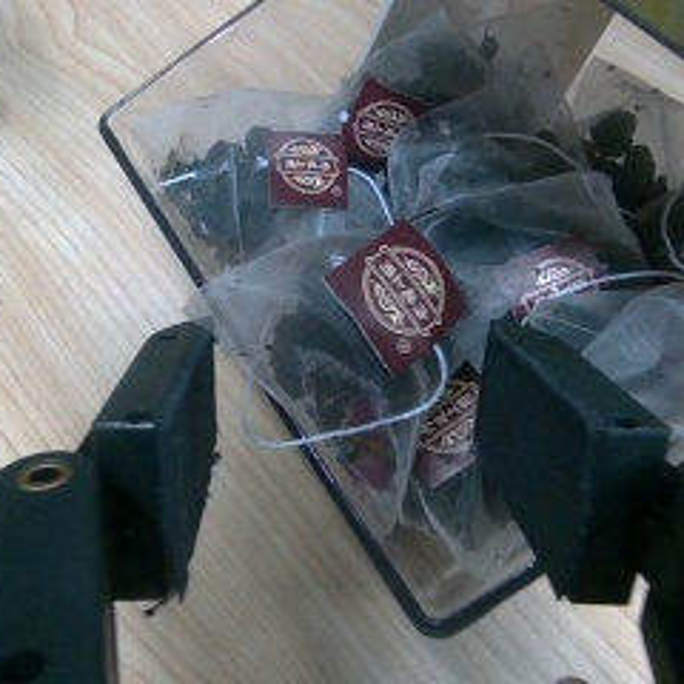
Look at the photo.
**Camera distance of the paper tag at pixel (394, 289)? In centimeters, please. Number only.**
12.5

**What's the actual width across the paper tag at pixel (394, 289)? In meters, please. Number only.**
0.022

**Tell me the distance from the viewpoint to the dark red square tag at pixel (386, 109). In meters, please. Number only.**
0.151

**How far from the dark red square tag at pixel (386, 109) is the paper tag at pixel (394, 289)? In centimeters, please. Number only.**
5.3

